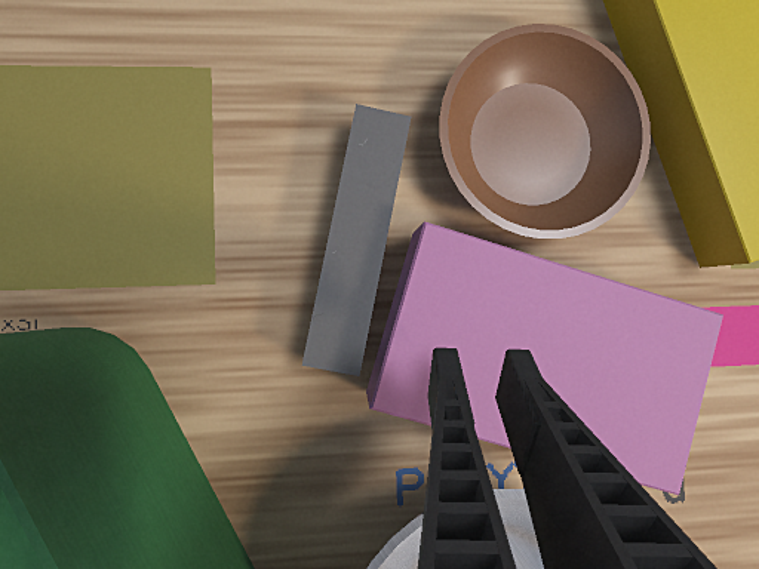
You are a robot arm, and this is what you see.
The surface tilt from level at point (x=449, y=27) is 0 degrees.
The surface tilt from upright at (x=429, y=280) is 90 degrees.
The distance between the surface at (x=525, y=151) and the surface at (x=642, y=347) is 81 mm.
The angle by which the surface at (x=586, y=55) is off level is 57 degrees.
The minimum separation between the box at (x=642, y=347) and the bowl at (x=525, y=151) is 7 mm.
